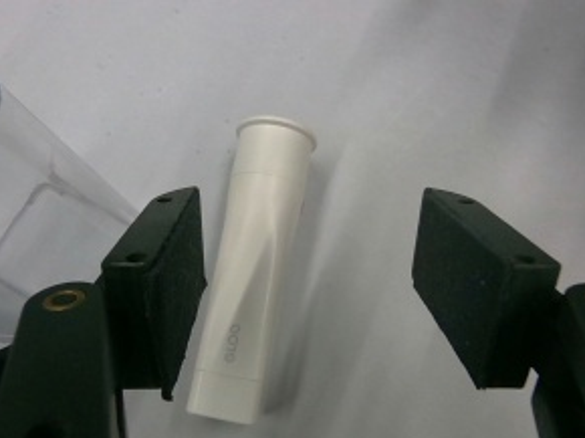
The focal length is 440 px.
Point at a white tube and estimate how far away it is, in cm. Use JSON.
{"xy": [251, 273], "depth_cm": 12.6}
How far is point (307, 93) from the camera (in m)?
0.17
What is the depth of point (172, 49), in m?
0.18
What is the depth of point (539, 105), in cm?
15.4
